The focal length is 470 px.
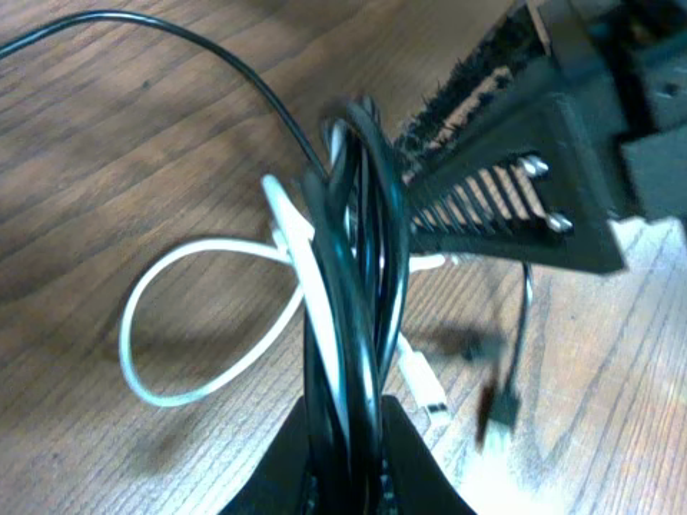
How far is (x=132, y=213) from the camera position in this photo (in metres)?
0.203

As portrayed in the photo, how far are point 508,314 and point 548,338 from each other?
0.032m

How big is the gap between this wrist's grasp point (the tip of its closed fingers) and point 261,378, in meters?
0.119

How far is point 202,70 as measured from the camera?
0.235m

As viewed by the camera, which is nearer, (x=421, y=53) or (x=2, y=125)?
(x=2, y=125)

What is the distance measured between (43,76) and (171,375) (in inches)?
5.61

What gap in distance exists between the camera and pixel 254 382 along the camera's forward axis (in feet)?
0.671

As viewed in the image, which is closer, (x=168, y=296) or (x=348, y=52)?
(x=168, y=296)

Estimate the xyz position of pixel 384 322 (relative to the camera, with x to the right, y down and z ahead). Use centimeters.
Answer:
(0.7, 1.2, 8.2)

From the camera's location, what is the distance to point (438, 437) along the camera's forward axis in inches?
9.12

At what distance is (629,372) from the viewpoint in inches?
11.61

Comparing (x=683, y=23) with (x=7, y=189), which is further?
(x=7, y=189)

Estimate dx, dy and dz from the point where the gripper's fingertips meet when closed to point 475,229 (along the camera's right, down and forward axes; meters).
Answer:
(0.045, -0.043, 0.063)

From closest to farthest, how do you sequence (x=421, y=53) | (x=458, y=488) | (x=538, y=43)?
(x=538, y=43) < (x=458, y=488) < (x=421, y=53)

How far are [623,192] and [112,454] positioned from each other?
19.5 cm

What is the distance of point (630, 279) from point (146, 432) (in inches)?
12.35

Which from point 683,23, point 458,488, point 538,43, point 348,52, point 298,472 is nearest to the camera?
point 298,472

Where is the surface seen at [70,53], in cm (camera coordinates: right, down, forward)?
(-12.4, -9.3, 21.2)

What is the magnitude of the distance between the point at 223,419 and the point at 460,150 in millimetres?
144

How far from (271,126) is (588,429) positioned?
0.822 feet

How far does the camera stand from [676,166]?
0.111m

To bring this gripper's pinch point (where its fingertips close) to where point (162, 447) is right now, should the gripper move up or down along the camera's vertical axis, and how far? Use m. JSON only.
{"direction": "down", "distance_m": 0.041}

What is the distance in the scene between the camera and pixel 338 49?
0.273 metres

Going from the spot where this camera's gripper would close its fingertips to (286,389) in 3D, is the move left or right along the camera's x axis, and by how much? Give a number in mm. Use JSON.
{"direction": "left", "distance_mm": 26}

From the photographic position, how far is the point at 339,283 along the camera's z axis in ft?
0.248

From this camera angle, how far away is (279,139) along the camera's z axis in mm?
242

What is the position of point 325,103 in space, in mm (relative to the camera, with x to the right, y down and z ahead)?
(-10, -86, 259)
